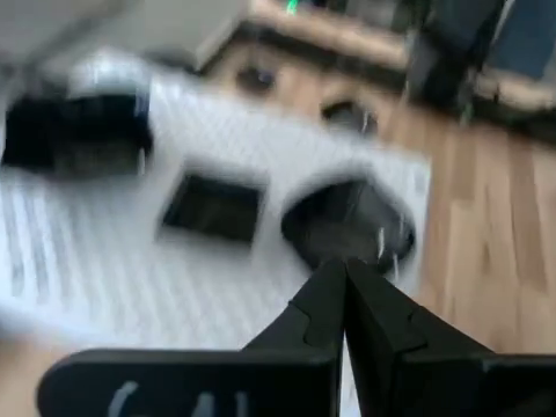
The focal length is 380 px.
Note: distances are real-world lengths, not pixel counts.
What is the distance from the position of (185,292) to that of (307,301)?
0.17 m

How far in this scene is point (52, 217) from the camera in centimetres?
25.3

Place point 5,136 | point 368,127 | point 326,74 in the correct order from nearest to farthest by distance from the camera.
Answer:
point 5,136
point 368,127
point 326,74

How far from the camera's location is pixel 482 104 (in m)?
0.61

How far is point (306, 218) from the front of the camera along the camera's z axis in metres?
0.25

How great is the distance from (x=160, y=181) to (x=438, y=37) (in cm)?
51.9

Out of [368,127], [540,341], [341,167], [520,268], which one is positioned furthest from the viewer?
[368,127]

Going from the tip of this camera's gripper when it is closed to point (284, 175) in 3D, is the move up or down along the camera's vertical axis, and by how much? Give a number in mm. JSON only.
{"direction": "up", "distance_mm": 46}

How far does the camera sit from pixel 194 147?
0.30 m

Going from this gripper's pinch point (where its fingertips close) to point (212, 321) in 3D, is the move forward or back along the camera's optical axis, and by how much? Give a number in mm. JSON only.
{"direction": "forward", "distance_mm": 114}

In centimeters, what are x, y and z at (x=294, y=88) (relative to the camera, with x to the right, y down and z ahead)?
(2.9, -19.5, 61.2)

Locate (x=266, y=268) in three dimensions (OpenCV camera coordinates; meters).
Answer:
(-0.007, 0.039, 0.246)

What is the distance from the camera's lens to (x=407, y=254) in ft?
0.80

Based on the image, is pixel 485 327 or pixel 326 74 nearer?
pixel 485 327

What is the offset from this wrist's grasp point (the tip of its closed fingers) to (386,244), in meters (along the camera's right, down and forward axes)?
(0.049, 0.003, 0.129)

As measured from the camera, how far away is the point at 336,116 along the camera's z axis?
58.3cm

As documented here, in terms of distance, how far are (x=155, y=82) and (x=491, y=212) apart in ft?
1.49

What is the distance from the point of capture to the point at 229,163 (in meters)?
0.30

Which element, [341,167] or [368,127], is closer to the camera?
[341,167]

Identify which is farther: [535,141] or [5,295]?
[535,141]

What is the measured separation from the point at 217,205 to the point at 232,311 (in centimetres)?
7.4

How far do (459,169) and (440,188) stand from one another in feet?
0.19

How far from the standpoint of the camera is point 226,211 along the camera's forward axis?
0.26 meters

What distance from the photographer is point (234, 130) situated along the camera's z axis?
320mm

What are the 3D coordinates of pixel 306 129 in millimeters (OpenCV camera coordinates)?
(26, -70, 332)

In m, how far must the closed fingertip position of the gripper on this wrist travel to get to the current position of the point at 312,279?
0.03

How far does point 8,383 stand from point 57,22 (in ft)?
6.68
